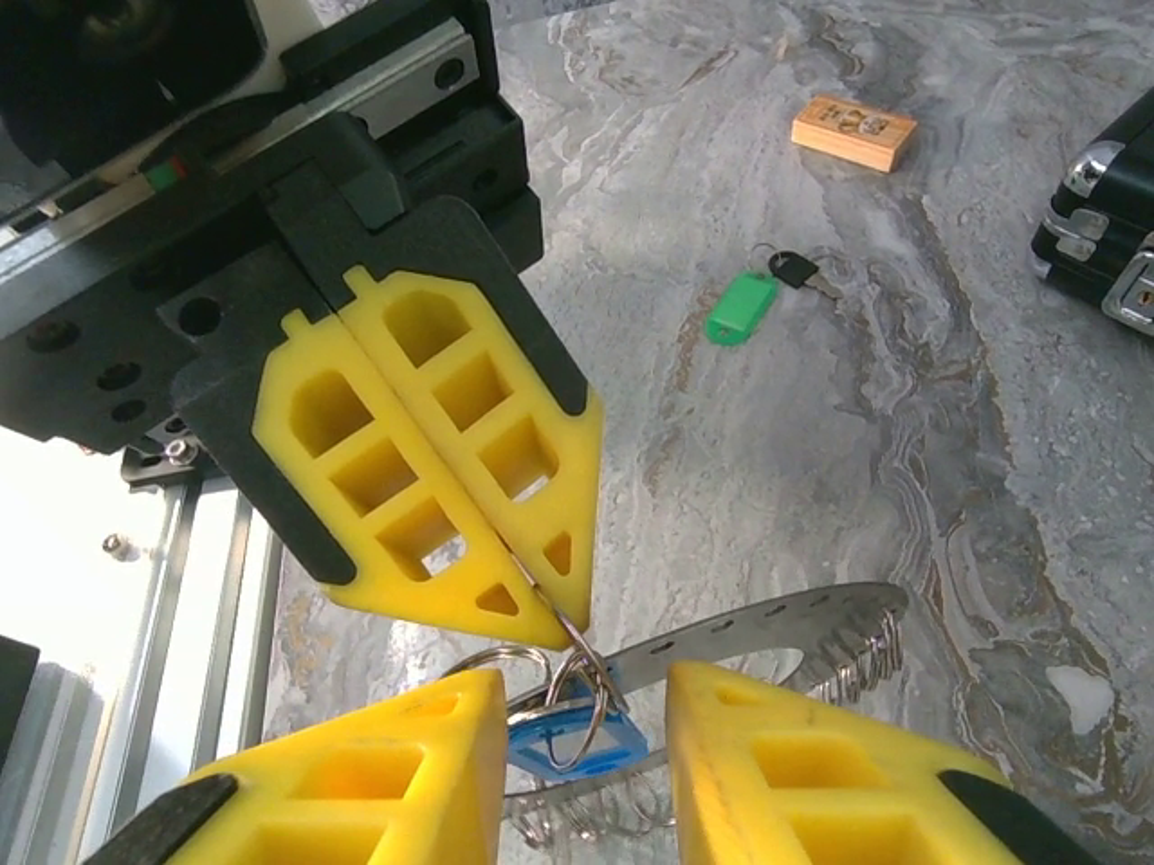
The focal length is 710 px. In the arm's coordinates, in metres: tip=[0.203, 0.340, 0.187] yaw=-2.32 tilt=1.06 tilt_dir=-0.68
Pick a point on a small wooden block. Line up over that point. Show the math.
Small wooden block: pixel (855, 134)
Going straight down, the gripper lands at: (653, 834)
Error right in the picture ≈ 0.133 m
Error up in the picture ≈ 0.325 m
Picture right, in the arm's axes = (cos(yaw), sin(yaw)) = (cos(-2.32), sin(-2.32)) = (-0.681, -0.732)
Picture up, in the arm's axes = (-sin(yaw), cos(yaw)) = (0.732, -0.681)
Move = error right × picture right + error up × picture up = 0.133 × (-0.681, -0.732) + 0.325 × (0.732, -0.681) = (0.147, -0.319) m
Target = tip + move = (0.203, 0.340) + (0.147, -0.319) = (0.350, 0.021) m
Length of the move = √(0.147² + (-0.319)²) = 0.351 m
Lined up already (within 0.02 m)? 0.351 ≥ 0.02, so no
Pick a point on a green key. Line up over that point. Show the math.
Green key: pixel (740, 307)
Going straight down, the gripper lands at: (653, 834)
Error right in the picture ≈ 0.058 m
Error up in the picture ≈ 0.222 m
Picture right, in the arm's axes = (cos(yaw), sin(yaw)) = (cos(-2.32), sin(-2.32)) = (-0.681, -0.732)
Picture up, in the arm's axes = (-sin(yaw), cos(yaw)) = (0.732, -0.681)
Move = error right × picture right + error up × picture up = 0.058 × (-0.681, -0.732) + 0.222 × (0.732, -0.681) = (0.123, -0.194) m
Target = tip + move = (0.203, 0.340) + (0.123, -0.194) = (0.326, 0.146) m
Length of the move = √(0.123² + (-0.194)²) = 0.230 m
Lined up already (within 0.02 m)? 0.230 ≥ 0.02, so no
